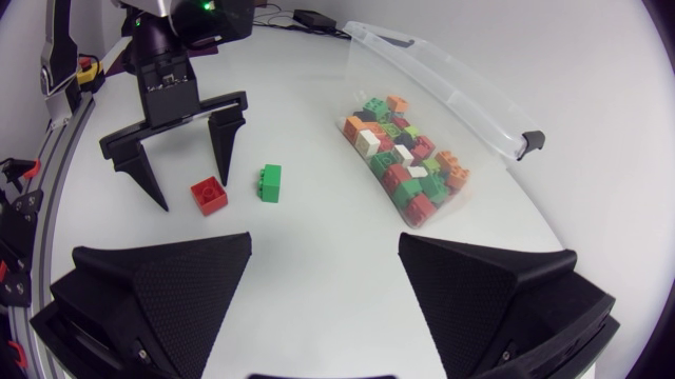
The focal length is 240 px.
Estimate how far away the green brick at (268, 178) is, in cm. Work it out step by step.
True size ≈ 4.2 cm
Opposite edges: (267, 201), (270, 164)
Apparent size = sqrt((270 - 267)^2 + (201 - 164)^2) = 37 px
Distance = focal length * true size / apparent size = 240 * 4.2 / 37 = 27.2 cm
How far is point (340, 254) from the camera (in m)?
0.249
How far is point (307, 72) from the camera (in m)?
0.552
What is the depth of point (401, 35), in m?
0.342
